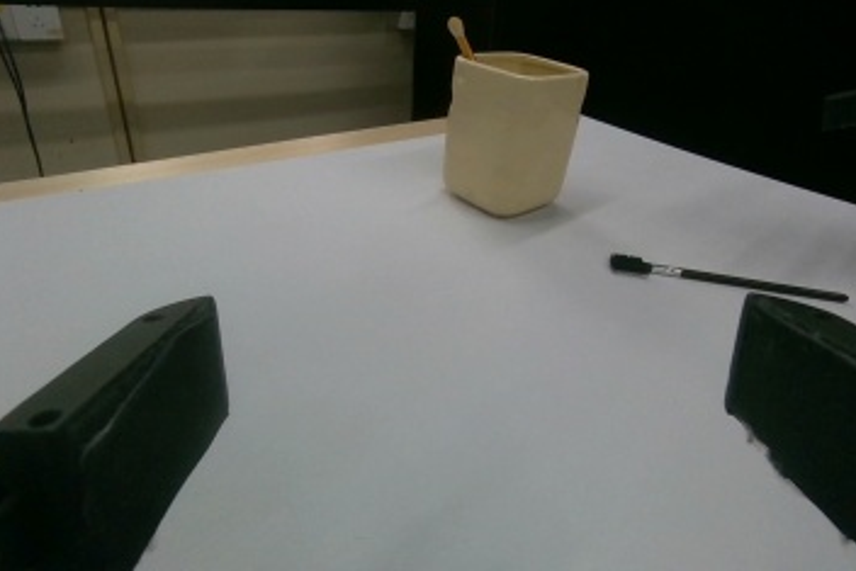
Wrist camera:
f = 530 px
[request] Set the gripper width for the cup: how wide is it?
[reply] 9.9 cm or so.
